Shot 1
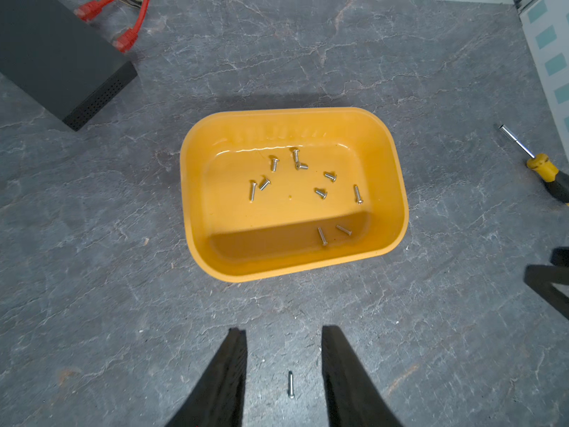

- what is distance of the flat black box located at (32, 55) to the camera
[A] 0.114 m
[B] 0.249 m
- B
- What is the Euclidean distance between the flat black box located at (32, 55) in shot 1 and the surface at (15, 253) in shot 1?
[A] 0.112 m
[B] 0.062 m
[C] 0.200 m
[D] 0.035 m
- C
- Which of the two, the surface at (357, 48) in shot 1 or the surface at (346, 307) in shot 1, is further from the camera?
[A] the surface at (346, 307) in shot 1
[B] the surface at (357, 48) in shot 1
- B
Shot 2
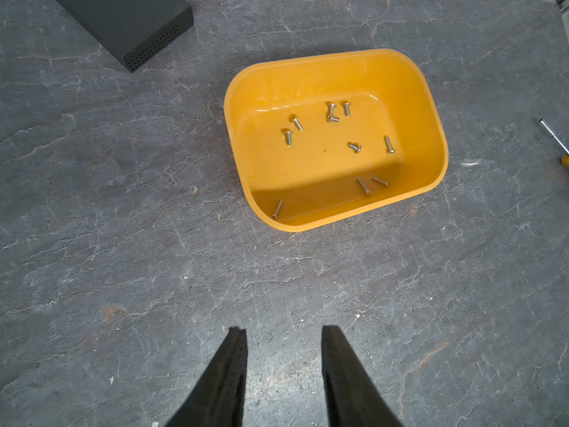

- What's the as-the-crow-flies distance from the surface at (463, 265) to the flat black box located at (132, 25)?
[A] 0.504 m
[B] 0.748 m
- A
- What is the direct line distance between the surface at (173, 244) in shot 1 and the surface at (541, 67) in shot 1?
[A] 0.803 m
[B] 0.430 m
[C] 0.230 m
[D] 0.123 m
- A
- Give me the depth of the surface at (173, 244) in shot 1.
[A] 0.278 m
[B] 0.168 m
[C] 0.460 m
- A
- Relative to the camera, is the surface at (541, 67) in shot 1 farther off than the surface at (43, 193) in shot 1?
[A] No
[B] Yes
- B
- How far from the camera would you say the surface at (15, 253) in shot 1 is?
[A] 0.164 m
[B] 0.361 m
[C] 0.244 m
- C
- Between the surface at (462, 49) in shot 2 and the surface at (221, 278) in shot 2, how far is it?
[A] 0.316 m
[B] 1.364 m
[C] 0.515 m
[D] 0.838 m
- C
